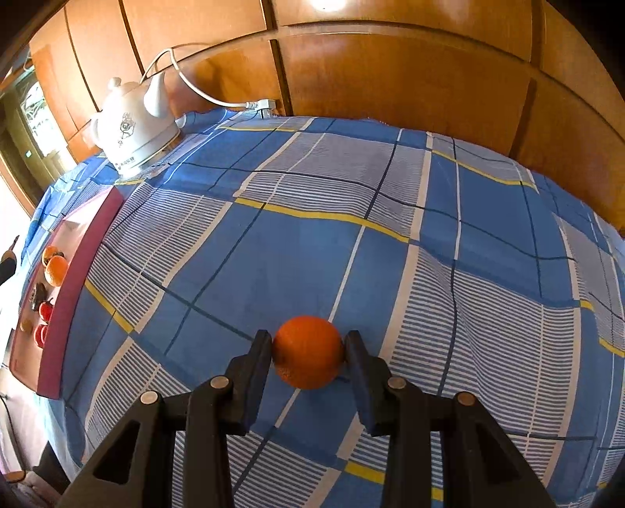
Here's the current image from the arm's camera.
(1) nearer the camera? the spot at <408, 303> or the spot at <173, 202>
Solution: The spot at <408, 303>
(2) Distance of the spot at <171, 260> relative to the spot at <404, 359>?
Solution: 7.7 inches
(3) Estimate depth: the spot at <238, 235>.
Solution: 7.7 inches
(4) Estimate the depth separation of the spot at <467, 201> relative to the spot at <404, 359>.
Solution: 2.5 inches
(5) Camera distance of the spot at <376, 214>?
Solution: 7.1 inches
